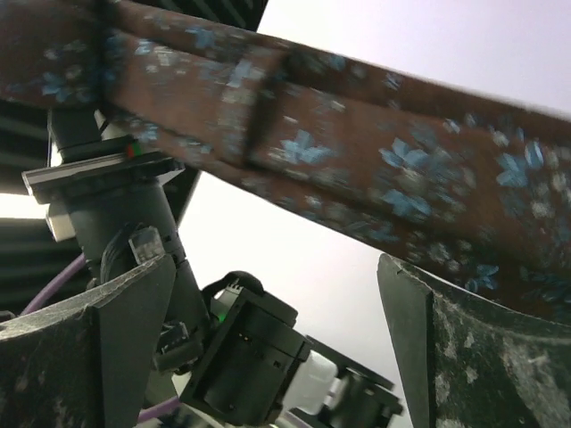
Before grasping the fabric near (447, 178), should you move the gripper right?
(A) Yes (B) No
(A) Yes
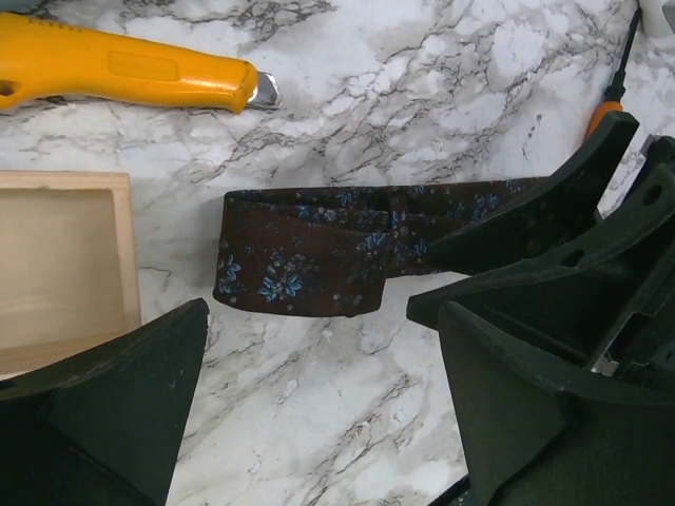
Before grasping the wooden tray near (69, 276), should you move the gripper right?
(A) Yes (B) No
(B) No
